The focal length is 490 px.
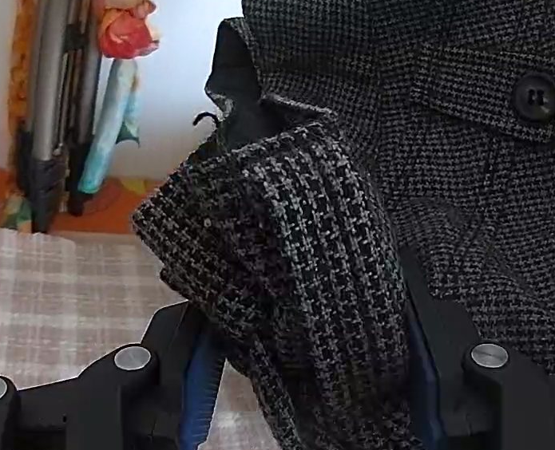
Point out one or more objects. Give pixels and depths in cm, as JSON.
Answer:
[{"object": "houndstooth pants", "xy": [521, 166], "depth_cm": 15.6}]

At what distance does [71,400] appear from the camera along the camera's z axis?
0.239ft

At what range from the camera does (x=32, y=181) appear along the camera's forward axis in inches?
13.14

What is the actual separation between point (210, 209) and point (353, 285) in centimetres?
2.9

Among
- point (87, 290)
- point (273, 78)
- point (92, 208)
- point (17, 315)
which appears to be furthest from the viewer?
point (92, 208)

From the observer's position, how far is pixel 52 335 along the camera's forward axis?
1.002 feet

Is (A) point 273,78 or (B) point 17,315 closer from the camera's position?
(A) point 273,78

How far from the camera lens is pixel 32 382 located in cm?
27.5

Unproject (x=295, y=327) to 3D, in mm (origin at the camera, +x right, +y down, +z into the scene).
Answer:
(3, 19, 91)

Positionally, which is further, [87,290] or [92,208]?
[92,208]

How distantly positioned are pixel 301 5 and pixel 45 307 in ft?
0.875

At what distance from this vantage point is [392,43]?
0.580 ft

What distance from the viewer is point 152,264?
38.3cm

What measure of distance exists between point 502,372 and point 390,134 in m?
0.125

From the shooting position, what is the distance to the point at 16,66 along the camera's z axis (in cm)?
34.2

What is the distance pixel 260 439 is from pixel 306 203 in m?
0.252

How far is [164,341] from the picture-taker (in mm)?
92

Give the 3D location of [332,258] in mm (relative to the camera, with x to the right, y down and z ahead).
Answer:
(10, 6, 88)
